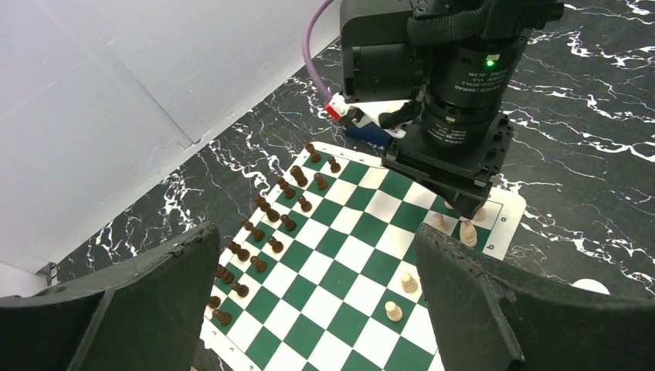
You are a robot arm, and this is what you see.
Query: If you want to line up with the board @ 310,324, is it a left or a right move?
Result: left
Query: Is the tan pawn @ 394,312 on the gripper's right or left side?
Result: right
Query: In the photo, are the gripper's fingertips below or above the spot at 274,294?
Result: above
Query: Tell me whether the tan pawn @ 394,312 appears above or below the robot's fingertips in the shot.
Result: below
